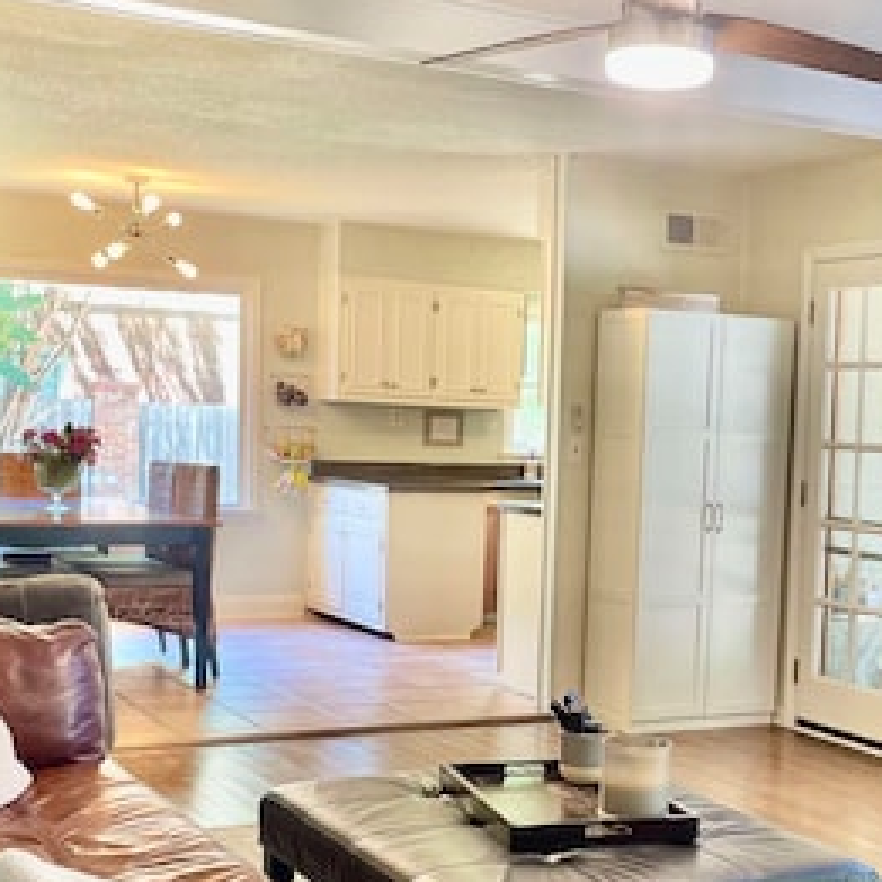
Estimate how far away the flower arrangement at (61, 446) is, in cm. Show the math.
Endpoints: (21, 435), (101, 445)
Physical size ≈ 38.3 cm
Size in the image = √((101 - 21)² + (445 - 435)²) = 81 px
Focal length ≈ 1570 px
Distance from the camera = focal length × physical size / size in the image = 1570 × 38.3 / 81 = 742.4 cm
